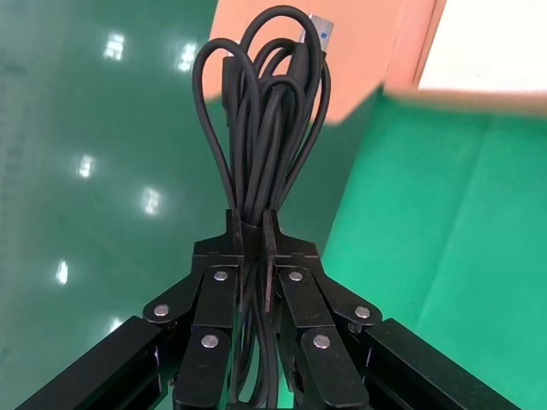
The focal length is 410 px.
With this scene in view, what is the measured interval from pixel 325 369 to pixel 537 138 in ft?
1.133

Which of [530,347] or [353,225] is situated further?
[353,225]

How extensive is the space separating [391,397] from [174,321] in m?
0.055

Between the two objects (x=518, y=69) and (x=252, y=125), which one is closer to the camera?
(x=252, y=125)

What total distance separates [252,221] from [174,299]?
0.060m

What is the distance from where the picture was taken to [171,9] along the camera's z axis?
0.581 meters

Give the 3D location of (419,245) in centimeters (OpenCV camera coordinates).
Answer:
(13.6, 3.9, 40.2)

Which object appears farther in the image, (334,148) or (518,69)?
(334,148)

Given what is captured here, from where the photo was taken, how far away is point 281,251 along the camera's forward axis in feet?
0.460

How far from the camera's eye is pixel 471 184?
38.0cm

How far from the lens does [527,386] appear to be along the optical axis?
0.343m

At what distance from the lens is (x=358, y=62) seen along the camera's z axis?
1.294 ft

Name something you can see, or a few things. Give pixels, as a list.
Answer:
- data cable (263, 107)

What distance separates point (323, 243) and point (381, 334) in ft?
1.194

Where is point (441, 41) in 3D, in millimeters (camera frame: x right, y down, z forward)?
(154, -151, 400)

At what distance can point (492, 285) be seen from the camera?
0.363 meters

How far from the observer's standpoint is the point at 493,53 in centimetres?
37.2

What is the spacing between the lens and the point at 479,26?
38.1 cm
